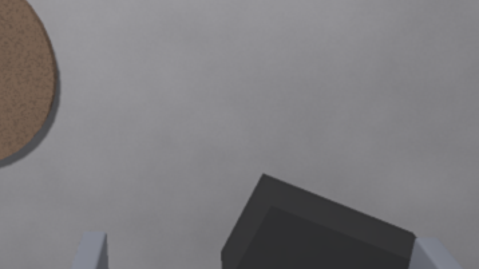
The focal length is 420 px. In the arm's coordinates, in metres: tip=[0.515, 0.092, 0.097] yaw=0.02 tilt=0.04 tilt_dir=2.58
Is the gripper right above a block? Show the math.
Block: pixel (320, 264)
Going straight down, the gripper lands at: (244, 178)
Gap right in the picture ≈ 0.029 m
Gap up in the picture ≈ -0.023 m
Picture right, in the arm's axes = (cos(yaw), sin(yaw)) = (cos(0.02), sin(0.02)) = (1.000, 0.020)
Picture up, in the arm's axes = (-sin(yaw), cos(yaw)) = (-0.020, 1.000)
Move = gap right × picture right + gap up × picture up = 0.029 × (1.000, 0.020) + (-0.023) × (-0.020, 1.000) = (0.029, -0.022) m
Goal = tip + move = (0.515, 0.092) + (0.029, -0.022) = (0.544, 0.070) m
Length of the move = √(0.029² + (-0.022)²) = 0.036 m
Lined up (within 0.02 m)? 0.036 ≥ 0.02, so no
